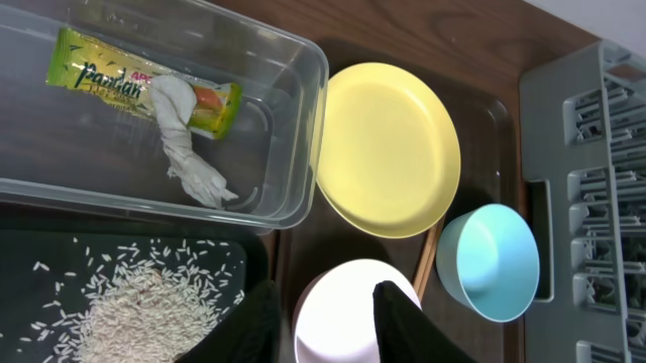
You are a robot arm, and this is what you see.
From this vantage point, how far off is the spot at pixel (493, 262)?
~38.9 cm
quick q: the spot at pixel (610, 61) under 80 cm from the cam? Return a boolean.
true
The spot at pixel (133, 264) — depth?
~25.4 cm
